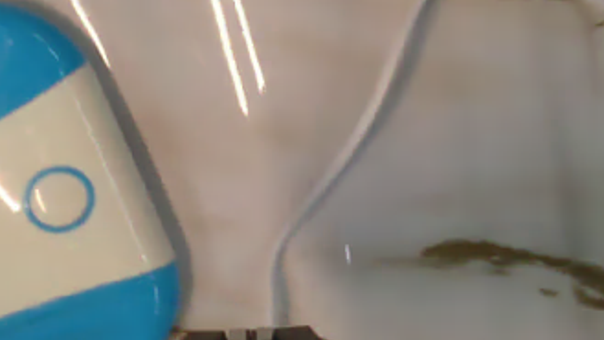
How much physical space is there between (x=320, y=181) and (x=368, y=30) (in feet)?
0.217

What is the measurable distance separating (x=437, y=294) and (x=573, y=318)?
6.0 centimetres

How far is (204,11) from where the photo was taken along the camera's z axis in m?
0.335

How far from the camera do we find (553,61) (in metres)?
0.351

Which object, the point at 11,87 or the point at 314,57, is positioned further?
the point at 314,57

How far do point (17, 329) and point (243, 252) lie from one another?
0.315 feet

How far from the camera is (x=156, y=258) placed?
335mm

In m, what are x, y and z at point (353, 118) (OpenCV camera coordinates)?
(0.022, -0.022, 0.349)

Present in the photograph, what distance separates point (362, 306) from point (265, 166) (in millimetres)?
74

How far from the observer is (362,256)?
0.360 m

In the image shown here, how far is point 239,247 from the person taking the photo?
0.354m

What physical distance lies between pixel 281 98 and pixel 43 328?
5.25 inches

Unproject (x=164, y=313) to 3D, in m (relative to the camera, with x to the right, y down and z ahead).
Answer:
(-0.056, 0.058, 0.338)

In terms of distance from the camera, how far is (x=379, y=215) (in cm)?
35.7

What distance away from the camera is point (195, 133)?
34.4cm

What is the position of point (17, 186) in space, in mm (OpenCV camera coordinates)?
(-110, 6, 318)

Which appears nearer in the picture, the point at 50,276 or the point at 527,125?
the point at 50,276

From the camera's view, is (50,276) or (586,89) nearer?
(50,276)

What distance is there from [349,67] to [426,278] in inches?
3.83

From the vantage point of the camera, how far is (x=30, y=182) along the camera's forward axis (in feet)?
1.045

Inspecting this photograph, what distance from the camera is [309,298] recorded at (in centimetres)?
36.1
